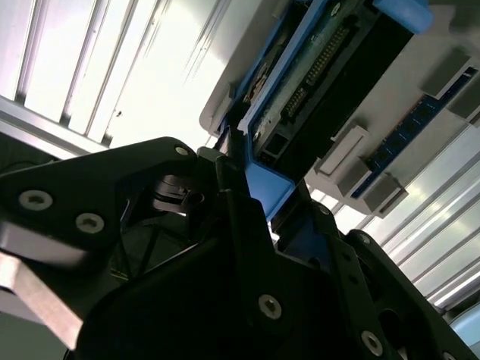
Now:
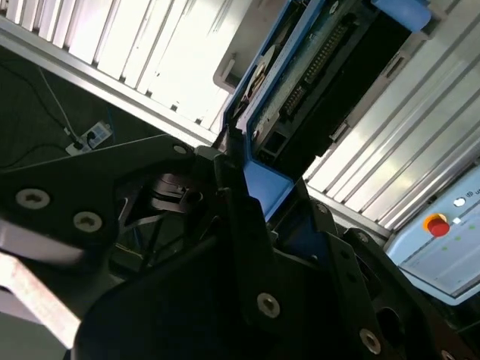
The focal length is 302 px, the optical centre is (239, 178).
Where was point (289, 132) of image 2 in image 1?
moved
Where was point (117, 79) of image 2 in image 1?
[57, 122]
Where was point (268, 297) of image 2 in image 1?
on the gripper
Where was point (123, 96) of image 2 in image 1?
[68, 145]
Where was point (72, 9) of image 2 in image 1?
out of view
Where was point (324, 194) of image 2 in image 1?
hidden
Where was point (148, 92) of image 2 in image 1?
[106, 139]
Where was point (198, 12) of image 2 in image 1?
[174, 22]
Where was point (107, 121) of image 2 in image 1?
hidden
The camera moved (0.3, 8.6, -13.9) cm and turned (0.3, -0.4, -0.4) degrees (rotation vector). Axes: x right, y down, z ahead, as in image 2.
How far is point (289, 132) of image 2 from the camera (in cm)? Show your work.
Same point in image 1: it moved, so can't triangulate
Depth by eye ≈ 11.3 cm
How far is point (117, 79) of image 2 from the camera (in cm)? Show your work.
Same point in image 1: (57, 122)
Lens distortion: small
With the camera's turn undone = (57, 122) rotated by (-0.3, 0.4, 0.4) degrees = (60, 123)
Disparity in x = 60 − 117 = -57 px
Pixels from centre = 60 − 239 = -179 px
Depth = (focal length × move right − pixels from centre × move ahead) / disparity = (302 × 0.3 − (-179) × (-13.9)) / (-57) = (90.6 − 2488.1) / (-57) = -2397.5 / (-57) = 42.1 cm
